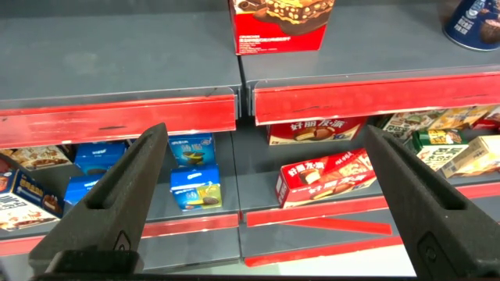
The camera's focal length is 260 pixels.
What is the distance between the red box at (278, 26) and the dark blue cracker box at (195, 183), measured point to point?
A) 21.7 cm
B) 36.7 cm
C) 12.8 cm
B
What width must the gripper clear to close on the dark blue cracker box at (195, 183)?
A) 17.0 cm
B) 9.9 cm
B
Which is closer to the camera if you compare the red box at (278, 26) and the dark blue cracker box at (195, 183)?
A) the dark blue cracker box
B) the red box
B
